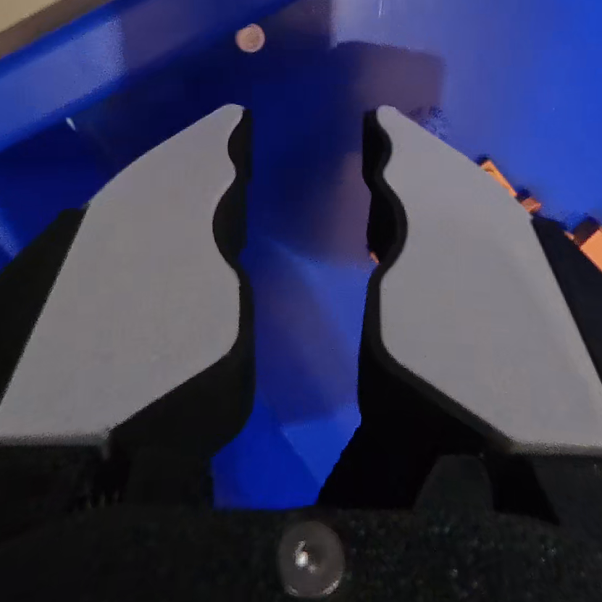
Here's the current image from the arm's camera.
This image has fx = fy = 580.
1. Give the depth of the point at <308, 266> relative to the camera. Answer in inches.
about 7.7 in
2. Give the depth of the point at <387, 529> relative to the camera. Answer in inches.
about 2.3 in
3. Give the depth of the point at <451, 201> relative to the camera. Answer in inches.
about 3.8 in
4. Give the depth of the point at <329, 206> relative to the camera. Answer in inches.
about 7.2 in
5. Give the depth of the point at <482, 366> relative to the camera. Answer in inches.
about 3.0 in
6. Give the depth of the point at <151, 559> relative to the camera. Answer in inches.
about 2.2 in
